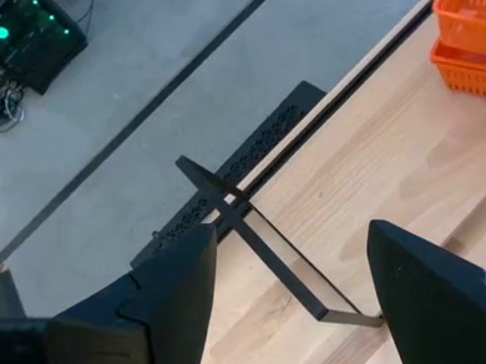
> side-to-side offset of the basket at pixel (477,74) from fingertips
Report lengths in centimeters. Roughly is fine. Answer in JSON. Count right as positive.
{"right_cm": 22}
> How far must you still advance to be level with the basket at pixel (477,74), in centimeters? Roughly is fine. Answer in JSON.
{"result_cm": 32}
